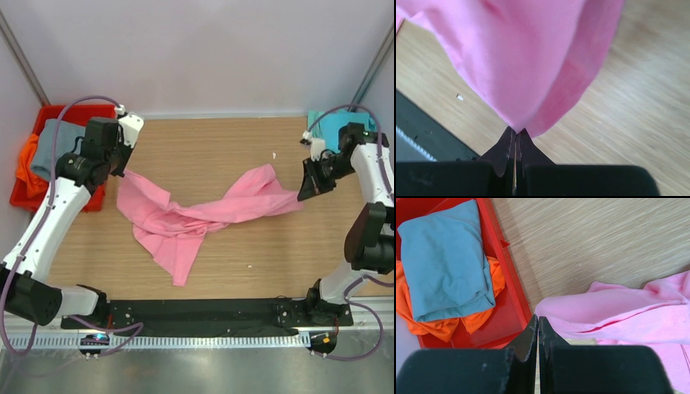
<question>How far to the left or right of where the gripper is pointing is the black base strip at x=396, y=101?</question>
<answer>28 cm left.</answer>
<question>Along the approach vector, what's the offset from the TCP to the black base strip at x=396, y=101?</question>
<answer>Around 22 cm forward.</answer>
